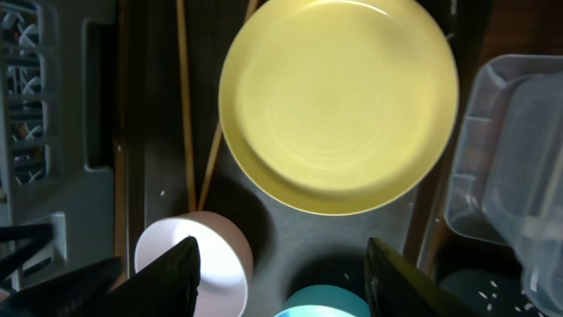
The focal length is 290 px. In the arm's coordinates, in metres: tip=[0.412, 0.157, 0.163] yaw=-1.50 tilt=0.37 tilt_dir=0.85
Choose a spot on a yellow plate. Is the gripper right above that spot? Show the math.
Yellow plate: pixel (339, 88)
Where the gripper would land: (329, 166)
Offset right in the image ~ 0.006 m
Offset up in the image ~ 0.068 m
Image right, in the arm's axes = (cos(yaw), sin(yaw)) = (cos(-1.50), sin(-1.50)) = (0.071, -0.997)
Image up, in the arm's axes = (-sin(yaw), cos(yaw)) = (0.997, 0.071)
Move = offset right * image right + offset up * image up = 0.006 * (0.071, -0.997) + 0.068 * (0.997, 0.071) = (0.068, -0.001) m
New position = tip + move = (0.412, 0.157) + (0.068, -0.001) = (0.480, 0.156) m
Length of the move = sqrt(0.068**2 + (-0.001)**2) = 0.068 m
Lined up (within 0.02 m)? 0.068 >= 0.02, so no
